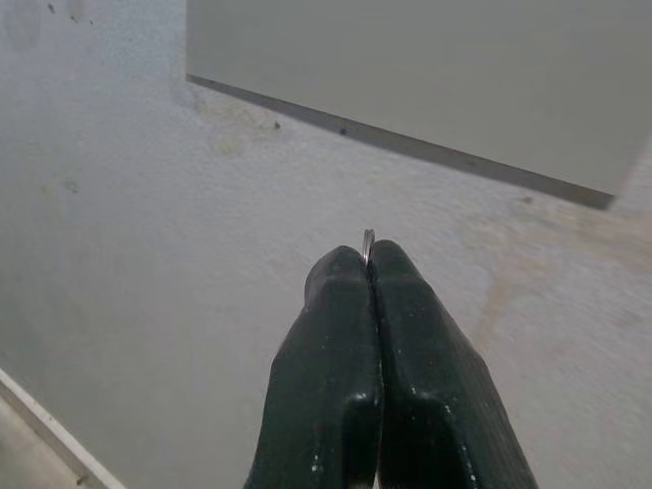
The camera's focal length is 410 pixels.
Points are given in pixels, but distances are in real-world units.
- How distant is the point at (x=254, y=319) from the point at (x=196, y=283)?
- Around 71 mm.
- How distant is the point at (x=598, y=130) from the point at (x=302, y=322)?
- Around 181 mm.
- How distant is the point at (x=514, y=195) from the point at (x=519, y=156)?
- Around 20 mm.
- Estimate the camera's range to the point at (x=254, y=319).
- Around 349 mm.
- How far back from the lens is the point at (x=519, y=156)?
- Around 204 mm.
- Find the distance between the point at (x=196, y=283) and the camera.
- Around 379 mm.
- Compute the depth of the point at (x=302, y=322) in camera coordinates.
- Around 69 mm.
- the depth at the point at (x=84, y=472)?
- Around 739 mm.
